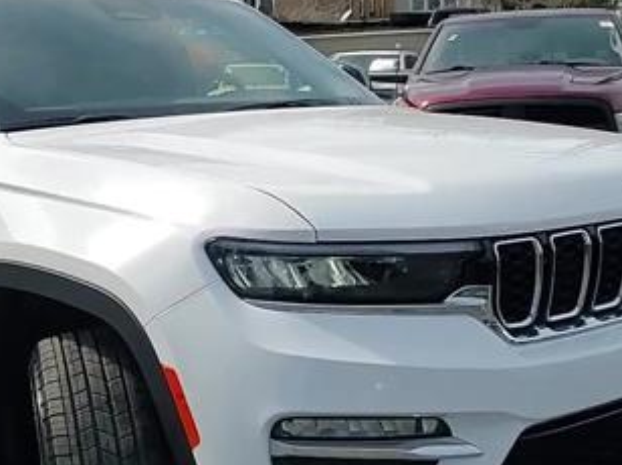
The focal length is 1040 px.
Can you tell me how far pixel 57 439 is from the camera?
2.22 metres

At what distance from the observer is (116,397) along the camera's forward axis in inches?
86.5

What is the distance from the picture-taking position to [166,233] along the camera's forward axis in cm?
208

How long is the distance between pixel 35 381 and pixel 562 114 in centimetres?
545

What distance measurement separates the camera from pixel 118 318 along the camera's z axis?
7.04ft

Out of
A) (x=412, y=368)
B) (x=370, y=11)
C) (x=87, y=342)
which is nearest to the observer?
(x=412, y=368)

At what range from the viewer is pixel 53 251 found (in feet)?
7.64

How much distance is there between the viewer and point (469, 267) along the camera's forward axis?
2043 millimetres

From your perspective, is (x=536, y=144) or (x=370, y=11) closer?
(x=536, y=144)

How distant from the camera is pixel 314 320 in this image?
1964 millimetres

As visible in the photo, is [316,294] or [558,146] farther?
[558,146]

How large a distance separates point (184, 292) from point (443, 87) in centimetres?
561

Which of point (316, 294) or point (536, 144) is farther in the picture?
point (536, 144)

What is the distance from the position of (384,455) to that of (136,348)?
0.55 m

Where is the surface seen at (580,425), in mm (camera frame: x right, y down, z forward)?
(542, 391, 2163)

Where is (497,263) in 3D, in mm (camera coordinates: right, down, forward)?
(360, 61, 2067)

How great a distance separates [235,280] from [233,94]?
59.4 inches

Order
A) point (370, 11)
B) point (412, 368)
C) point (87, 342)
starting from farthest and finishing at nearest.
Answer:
point (370, 11) > point (87, 342) > point (412, 368)

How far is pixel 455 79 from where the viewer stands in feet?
25.1

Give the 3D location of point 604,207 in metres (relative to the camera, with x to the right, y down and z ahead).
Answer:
(0.62, -0.05, 2.29)

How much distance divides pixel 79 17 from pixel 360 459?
2.01 metres

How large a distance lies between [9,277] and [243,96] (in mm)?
1205

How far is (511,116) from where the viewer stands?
709 cm
